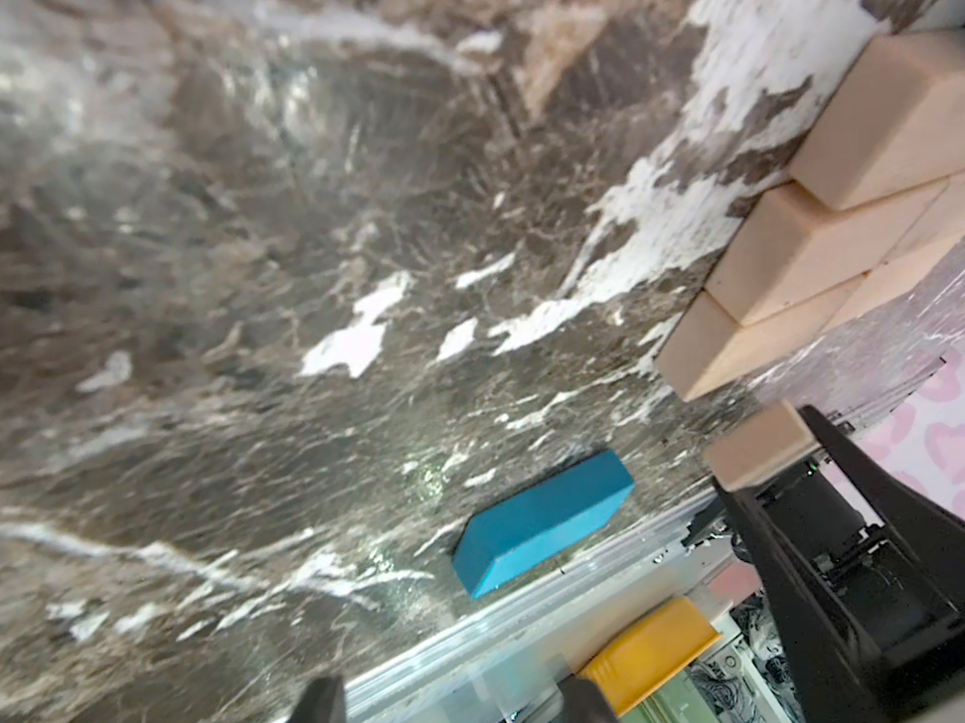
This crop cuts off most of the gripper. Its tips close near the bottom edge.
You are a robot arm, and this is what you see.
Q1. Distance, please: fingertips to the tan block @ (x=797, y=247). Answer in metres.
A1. 0.116 metres.

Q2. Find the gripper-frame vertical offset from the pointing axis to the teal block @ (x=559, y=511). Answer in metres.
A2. Down by 0.052 metres.

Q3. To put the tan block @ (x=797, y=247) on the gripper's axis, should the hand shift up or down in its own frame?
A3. Up.

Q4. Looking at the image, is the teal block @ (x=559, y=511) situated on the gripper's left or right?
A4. Right.

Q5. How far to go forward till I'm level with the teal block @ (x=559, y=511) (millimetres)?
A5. 102 millimetres.

